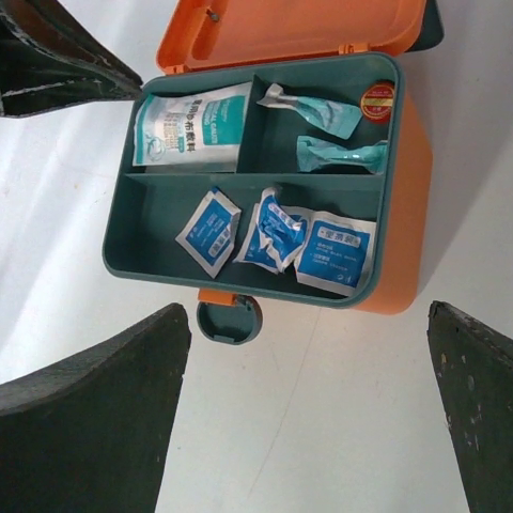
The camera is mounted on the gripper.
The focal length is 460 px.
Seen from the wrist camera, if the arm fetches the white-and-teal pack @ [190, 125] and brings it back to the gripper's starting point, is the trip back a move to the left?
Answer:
No.
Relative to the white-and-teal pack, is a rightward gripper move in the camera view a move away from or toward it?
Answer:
Away from.
